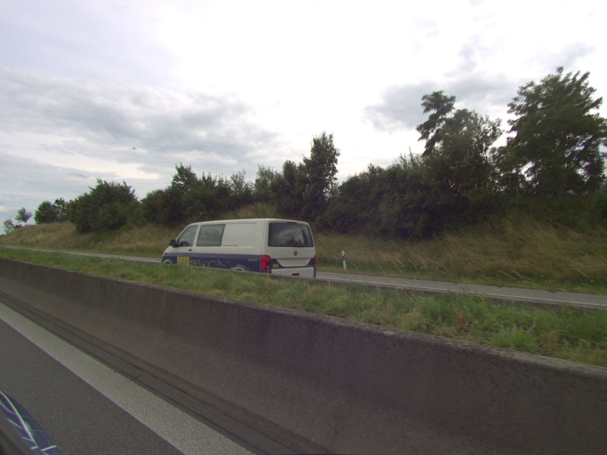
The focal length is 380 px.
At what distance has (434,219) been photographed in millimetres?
22685

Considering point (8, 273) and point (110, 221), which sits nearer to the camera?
point (8, 273)

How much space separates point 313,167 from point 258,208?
36.4 feet

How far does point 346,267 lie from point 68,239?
73.0 m

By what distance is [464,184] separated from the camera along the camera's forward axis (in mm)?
22882

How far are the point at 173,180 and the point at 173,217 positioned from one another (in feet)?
14.5

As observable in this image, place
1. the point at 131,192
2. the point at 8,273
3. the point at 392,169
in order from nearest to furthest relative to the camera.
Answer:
the point at 8,273, the point at 392,169, the point at 131,192

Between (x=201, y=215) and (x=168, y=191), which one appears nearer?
(x=201, y=215)

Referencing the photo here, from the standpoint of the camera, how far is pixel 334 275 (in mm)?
6813

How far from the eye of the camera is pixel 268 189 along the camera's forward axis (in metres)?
40.8

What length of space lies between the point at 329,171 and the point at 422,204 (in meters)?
9.10

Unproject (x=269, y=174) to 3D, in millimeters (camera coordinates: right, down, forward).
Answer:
(-3715, -5641, 41687)

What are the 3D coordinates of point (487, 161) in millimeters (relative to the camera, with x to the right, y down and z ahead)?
(9903, -3450, 19945)

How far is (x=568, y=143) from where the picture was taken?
19869 mm

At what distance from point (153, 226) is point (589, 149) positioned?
47682 mm

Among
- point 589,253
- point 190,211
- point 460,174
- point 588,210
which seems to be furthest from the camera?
point 190,211

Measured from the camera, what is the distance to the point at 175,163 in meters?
46.6

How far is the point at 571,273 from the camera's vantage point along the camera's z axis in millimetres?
15043

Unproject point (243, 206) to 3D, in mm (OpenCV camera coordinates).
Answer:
(-6785, -2355, 43152)

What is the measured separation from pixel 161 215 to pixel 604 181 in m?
43.1

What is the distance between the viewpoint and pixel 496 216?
21.5 metres

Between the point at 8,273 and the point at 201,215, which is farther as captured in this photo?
the point at 201,215

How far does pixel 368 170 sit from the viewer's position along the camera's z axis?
2835 centimetres
